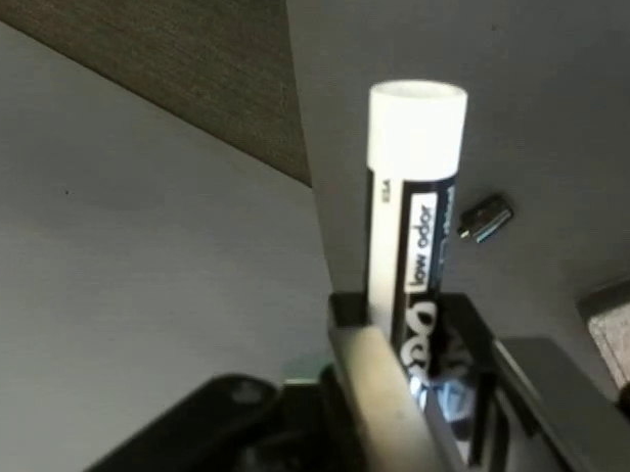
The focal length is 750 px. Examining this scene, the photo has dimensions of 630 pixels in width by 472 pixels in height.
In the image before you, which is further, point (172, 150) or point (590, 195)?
point (172, 150)

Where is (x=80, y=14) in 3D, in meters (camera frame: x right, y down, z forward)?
(-0.361, -0.341, 1.133)

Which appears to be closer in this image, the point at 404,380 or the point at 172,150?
the point at 404,380

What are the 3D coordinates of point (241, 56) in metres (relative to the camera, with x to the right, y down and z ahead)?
(-0.111, -0.270, 1.122)

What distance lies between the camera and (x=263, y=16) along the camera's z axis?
1.10 meters

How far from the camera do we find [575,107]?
0.38 meters

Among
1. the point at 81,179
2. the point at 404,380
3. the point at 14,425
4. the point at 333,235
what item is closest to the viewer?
the point at 404,380

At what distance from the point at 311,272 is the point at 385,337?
82.7 cm

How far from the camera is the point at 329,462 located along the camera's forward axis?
0.12 metres

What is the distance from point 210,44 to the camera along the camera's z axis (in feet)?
3.68

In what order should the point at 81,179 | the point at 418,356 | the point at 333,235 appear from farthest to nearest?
the point at 81,179 > the point at 333,235 > the point at 418,356

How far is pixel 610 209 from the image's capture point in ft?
1.30

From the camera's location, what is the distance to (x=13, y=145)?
85.2 cm

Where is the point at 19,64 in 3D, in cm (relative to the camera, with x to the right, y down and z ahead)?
(-42.6, -24.7, 105.8)

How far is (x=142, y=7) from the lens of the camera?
43.90 inches

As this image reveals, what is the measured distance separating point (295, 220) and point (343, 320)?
0.93 metres

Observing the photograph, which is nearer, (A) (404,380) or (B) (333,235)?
(A) (404,380)

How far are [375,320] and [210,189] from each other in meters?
0.90

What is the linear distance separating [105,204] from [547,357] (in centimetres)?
76.6

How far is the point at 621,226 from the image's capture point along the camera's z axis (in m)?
0.40

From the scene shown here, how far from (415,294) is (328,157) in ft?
0.93

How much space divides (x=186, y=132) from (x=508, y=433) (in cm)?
109.7

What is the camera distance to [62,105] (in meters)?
1.02
